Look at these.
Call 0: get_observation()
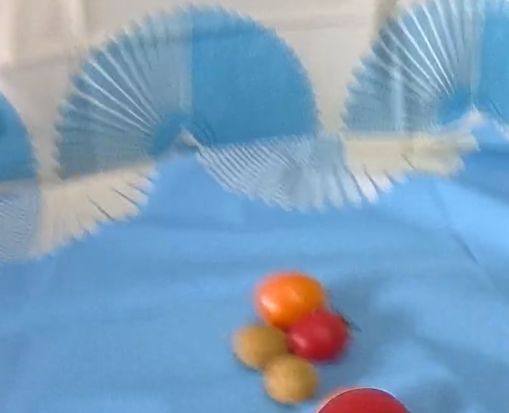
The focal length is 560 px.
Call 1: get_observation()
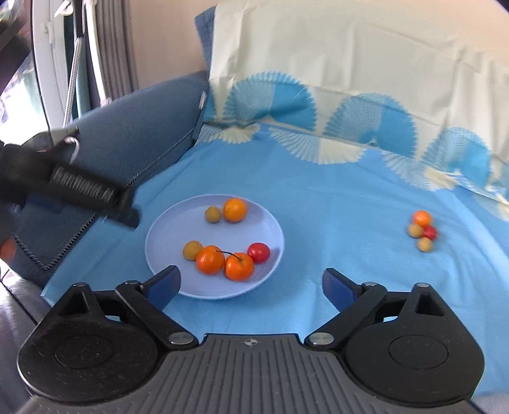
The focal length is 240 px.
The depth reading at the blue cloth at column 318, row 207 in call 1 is 41.6 centimetres.
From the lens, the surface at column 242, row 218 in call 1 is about 37.0 centimetres away.
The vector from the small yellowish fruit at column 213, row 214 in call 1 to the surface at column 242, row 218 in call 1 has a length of 4.7 centimetres.
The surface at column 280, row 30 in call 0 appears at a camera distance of 54.4 centimetres.
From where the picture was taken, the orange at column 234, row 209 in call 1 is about 36.3 centimetres away.
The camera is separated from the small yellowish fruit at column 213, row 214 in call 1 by 37.0 centimetres.
